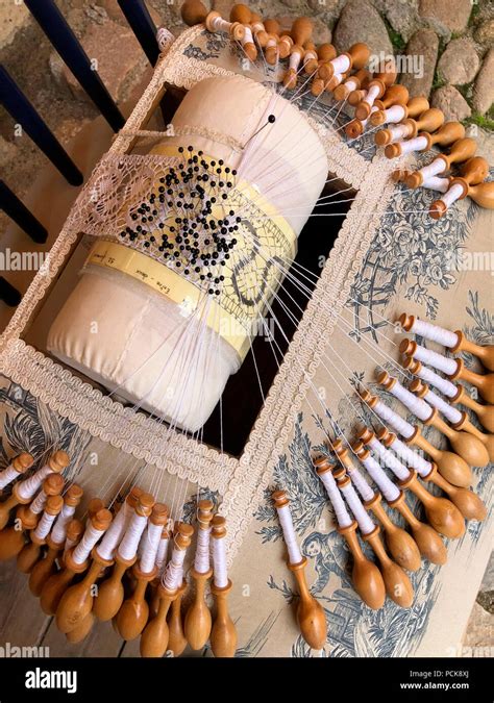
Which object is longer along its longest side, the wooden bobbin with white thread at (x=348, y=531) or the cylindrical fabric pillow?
the cylindrical fabric pillow
